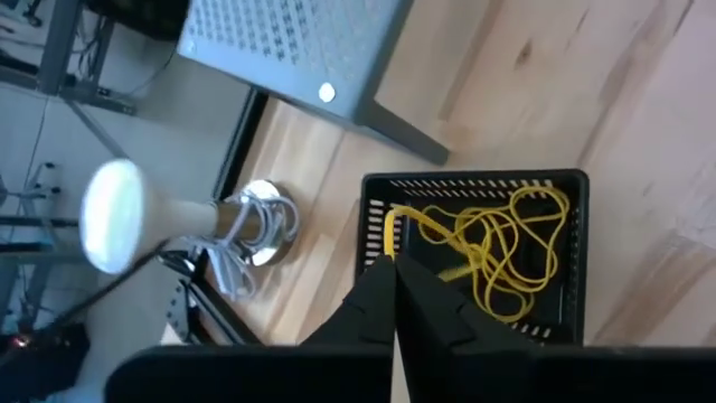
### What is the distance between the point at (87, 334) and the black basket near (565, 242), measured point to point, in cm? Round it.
356

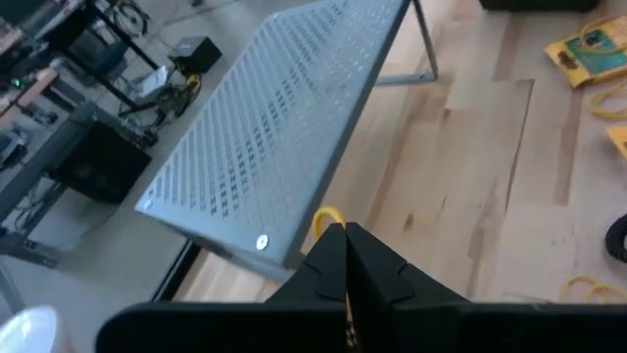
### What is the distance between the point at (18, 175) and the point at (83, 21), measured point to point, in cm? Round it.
128

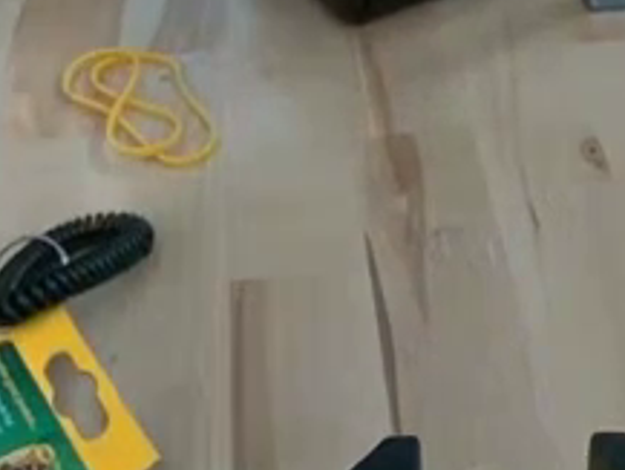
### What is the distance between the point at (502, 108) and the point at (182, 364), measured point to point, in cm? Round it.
16

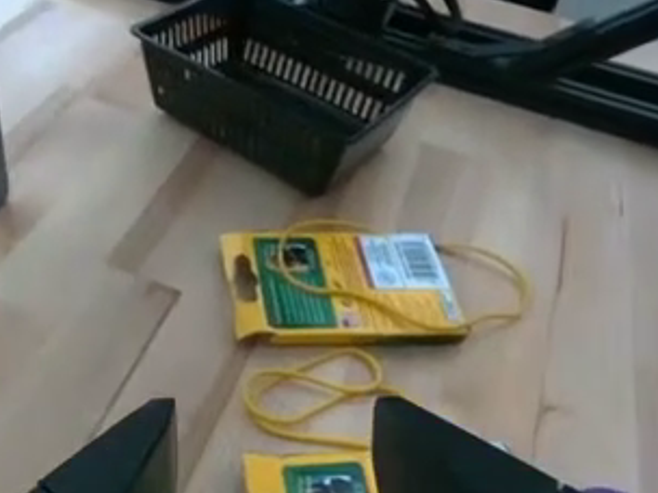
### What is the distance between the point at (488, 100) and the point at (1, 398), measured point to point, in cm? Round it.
40

